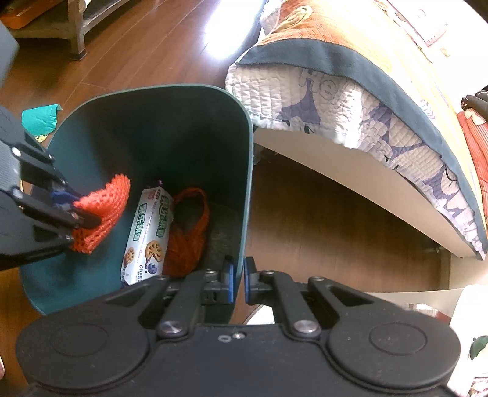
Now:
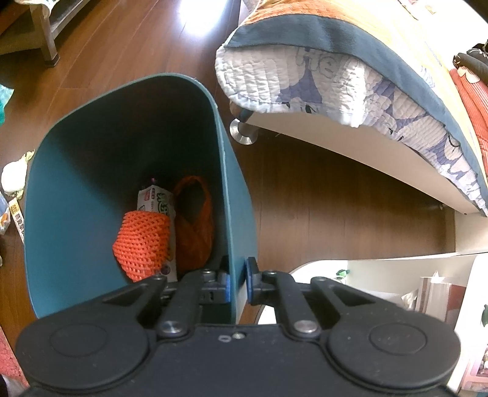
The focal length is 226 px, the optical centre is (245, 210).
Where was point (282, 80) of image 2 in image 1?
[284, 98]
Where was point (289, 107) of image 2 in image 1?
[289, 125]
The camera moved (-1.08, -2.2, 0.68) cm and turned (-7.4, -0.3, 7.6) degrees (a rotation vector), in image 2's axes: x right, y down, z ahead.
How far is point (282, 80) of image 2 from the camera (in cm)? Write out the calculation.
In image 1: (284, 98)
Lens distortion: too large to triangulate
Estimated depth ≈ 18.1 cm
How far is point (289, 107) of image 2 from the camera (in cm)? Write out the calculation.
In image 1: (289, 125)
Lens distortion: too large to triangulate
Estimated depth ≈ 20.1 cm
